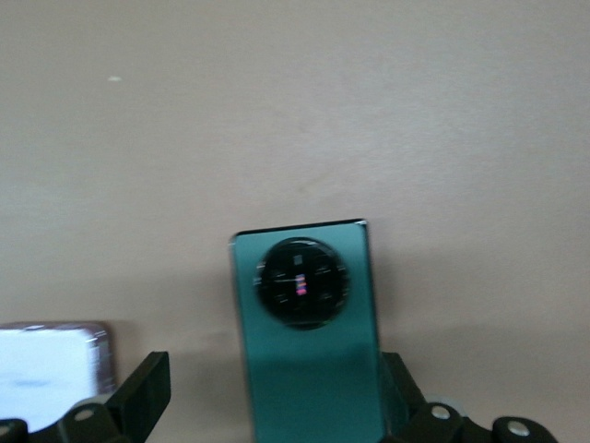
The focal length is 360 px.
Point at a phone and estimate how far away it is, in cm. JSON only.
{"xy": [304, 281], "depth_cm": 17.3}
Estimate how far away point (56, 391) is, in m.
0.193
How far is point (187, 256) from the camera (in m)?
0.197
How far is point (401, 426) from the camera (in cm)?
11.4
